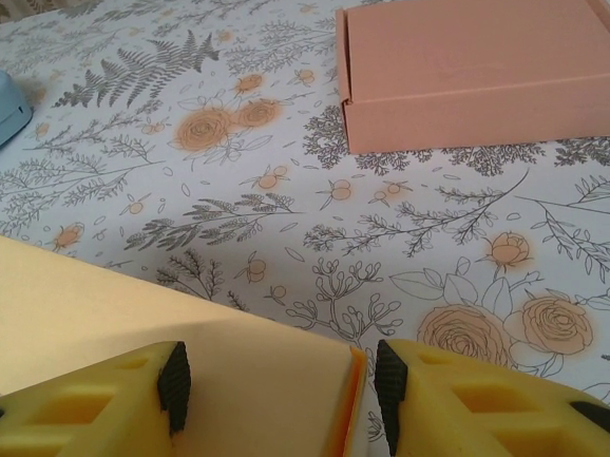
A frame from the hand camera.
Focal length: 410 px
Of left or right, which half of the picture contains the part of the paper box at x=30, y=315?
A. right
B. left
B.
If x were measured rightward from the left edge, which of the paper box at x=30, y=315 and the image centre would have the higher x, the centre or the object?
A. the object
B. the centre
B.
